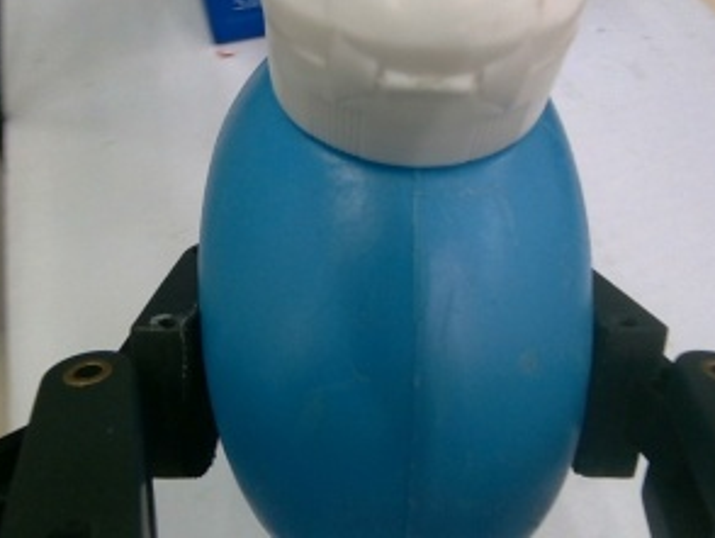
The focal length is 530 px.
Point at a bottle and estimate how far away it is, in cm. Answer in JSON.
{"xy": [397, 264], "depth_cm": 6.4}
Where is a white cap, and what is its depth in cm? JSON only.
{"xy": [419, 37], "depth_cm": 5.2}
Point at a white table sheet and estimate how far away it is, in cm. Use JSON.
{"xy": [708, 147], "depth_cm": 32.4}
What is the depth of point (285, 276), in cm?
6.7
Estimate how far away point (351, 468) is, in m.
0.068
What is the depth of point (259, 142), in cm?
7.0
